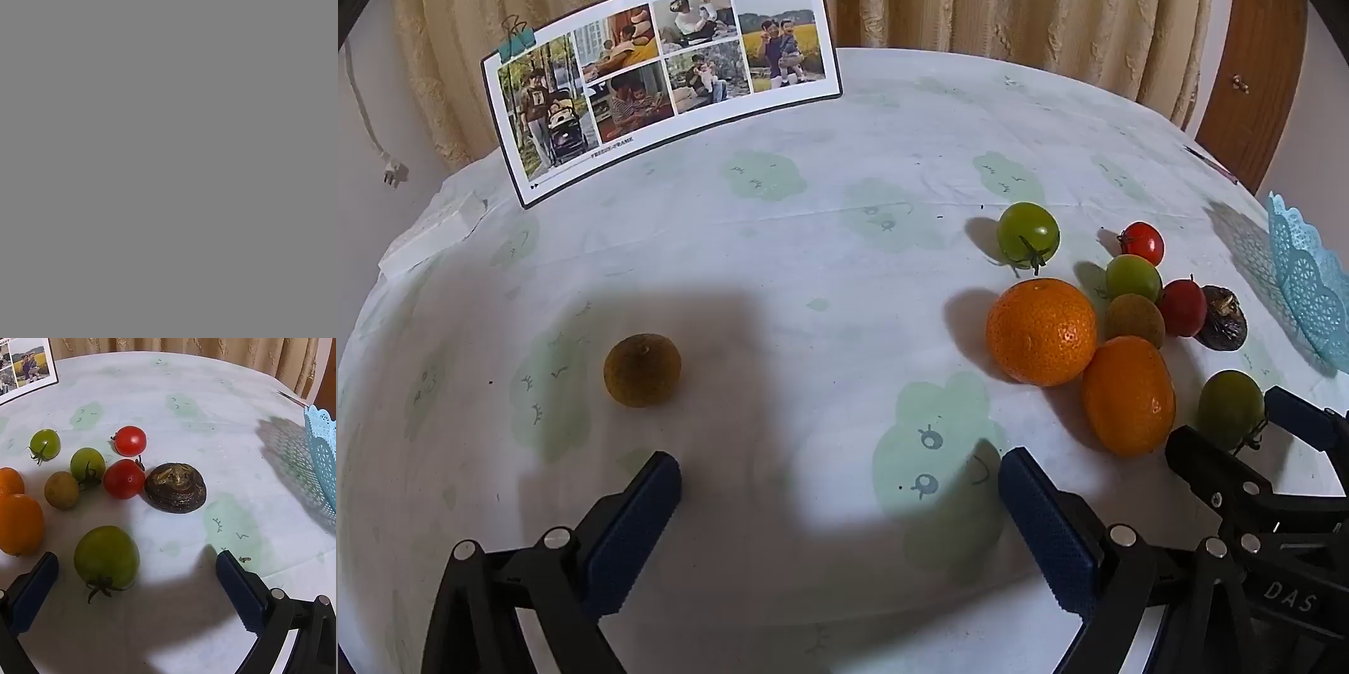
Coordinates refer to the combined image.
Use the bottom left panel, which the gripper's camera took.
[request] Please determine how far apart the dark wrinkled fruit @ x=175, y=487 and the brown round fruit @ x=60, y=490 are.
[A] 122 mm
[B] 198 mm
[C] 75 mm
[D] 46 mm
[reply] C
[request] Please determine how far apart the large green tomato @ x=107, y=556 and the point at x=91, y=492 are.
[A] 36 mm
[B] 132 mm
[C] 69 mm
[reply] C
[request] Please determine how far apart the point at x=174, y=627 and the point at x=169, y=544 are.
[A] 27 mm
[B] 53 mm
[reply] B
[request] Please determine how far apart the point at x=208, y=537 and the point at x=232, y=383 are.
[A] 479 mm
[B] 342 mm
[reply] B
